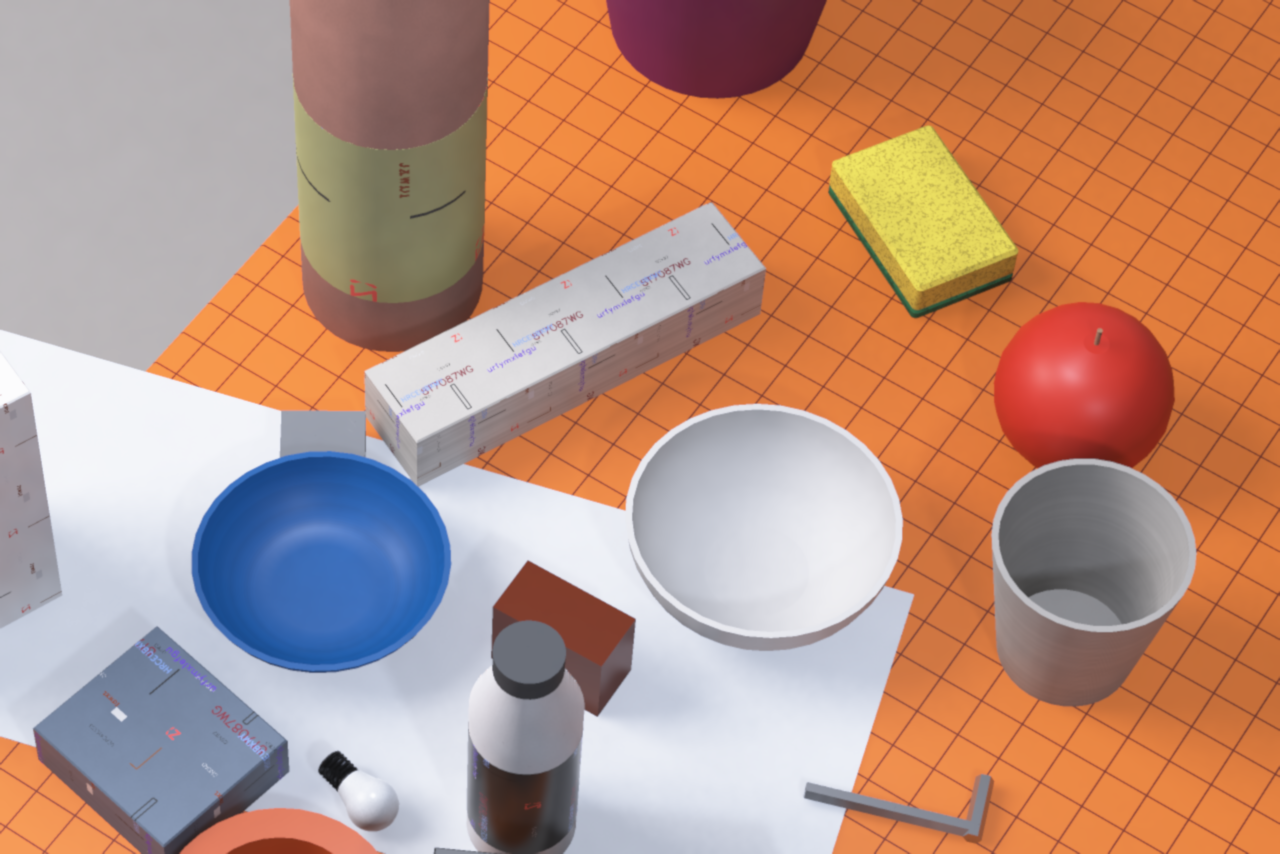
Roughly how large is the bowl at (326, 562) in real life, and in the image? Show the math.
Real span ≈ 11.7 cm
Opposite edges: (191, 562), (450, 562)
Span in pixels = 450 − 191 = 259 px
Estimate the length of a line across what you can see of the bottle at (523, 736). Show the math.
Real span ≈ 4.8 cm
Opposite edges: (468, 734), (582, 740)
Span in pixels = √((582 − 468)² + (740 − 734)²) = 114 px
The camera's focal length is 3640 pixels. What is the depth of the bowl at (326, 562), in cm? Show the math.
Depth = focal length × real span ÷ span in pixels = 3640 × 11.7 ÷ 259 = 164.4 cm
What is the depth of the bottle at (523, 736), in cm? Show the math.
Depth = focal length × real span ÷ span in pixels = 3640 × 4.8 ÷ 114 = 153.3 cm
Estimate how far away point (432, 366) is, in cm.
169.8
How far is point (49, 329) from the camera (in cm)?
258.5
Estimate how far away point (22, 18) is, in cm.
274.6
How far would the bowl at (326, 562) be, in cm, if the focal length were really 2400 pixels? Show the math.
Depth = focal length × real span ÷ span in pixels = 2400 × 11.7 ÷ 259 = 108.4 cm
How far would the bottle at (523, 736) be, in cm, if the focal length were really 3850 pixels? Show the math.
Depth = focal length × real span ÷ span in pixels = 3850 × 4.8 ÷ 114 = 162.1 cm
